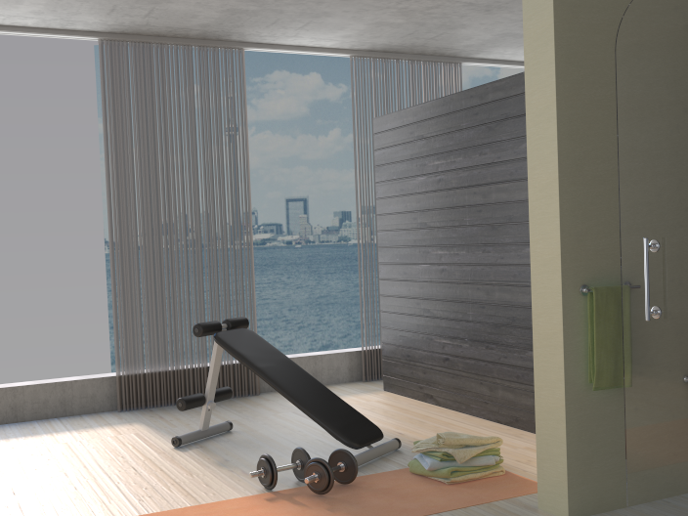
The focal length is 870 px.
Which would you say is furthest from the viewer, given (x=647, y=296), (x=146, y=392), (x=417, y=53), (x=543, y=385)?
(x=417, y=53)

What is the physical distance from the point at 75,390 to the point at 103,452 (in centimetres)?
133

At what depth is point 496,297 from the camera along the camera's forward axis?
17.8 feet

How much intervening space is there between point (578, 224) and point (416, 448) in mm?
1480

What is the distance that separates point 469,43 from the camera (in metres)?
7.11

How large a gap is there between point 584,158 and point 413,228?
2.77 meters

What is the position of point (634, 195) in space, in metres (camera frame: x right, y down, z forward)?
(1.07, -0.23, 3.19)

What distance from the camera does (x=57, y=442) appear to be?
5474mm

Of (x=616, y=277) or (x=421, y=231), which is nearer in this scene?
(x=616, y=277)

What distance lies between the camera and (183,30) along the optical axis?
20.8 ft

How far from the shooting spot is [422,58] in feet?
24.5

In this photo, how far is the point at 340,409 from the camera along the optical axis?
4.86 meters

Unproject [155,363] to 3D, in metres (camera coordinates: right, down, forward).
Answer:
(-1.41, 0.79, 6.51)

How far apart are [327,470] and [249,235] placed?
3123 millimetres

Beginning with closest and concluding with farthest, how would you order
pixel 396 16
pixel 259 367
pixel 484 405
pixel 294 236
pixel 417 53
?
pixel 259 367, pixel 484 405, pixel 396 16, pixel 417 53, pixel 294 236

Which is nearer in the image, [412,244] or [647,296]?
[647,296]

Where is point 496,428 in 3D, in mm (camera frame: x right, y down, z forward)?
(946, 1056, 5327)

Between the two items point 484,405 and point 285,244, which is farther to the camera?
point 285,244

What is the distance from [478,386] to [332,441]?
109 centimetres

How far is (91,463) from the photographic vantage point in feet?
16.0

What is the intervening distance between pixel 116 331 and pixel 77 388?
0.50 meters

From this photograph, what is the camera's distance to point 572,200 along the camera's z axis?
356 centimetres

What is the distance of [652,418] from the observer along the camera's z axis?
3153 mm
